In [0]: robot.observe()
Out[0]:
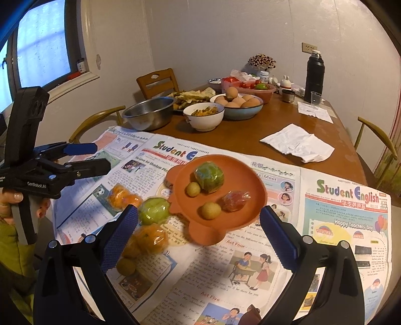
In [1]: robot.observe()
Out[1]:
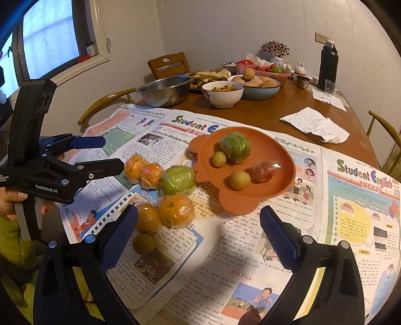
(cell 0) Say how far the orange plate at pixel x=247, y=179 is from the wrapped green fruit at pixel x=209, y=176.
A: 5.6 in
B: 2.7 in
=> B: 2.7 in
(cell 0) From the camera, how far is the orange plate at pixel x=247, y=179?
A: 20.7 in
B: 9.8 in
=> B: 9.8 in
